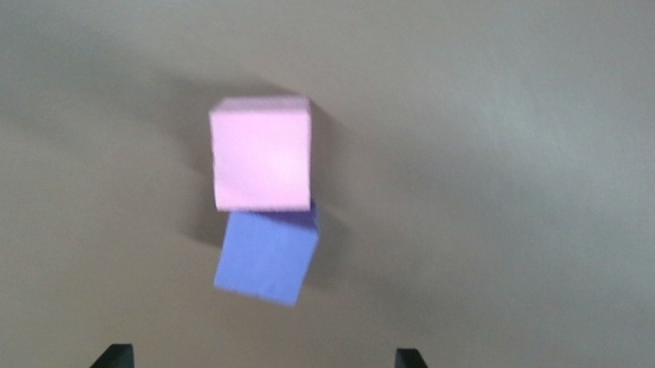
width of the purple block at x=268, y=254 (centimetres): 5.9
